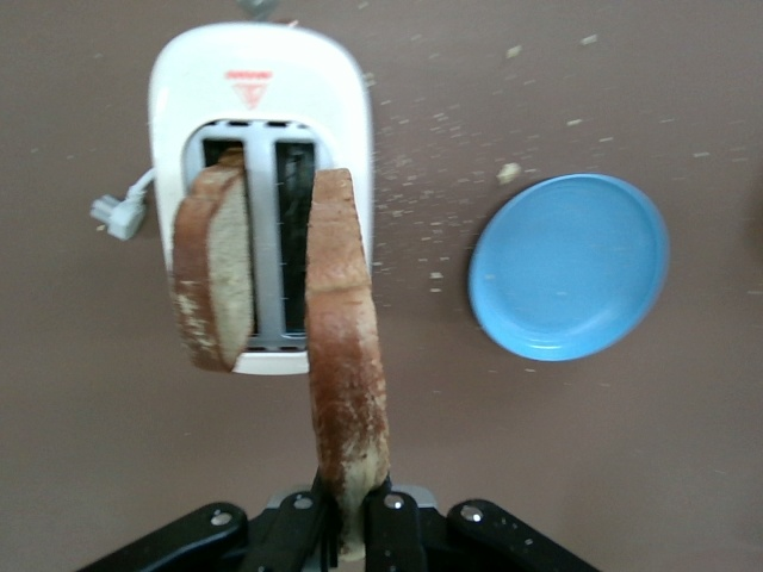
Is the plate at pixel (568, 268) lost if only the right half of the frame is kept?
no

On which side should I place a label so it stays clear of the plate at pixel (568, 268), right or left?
left

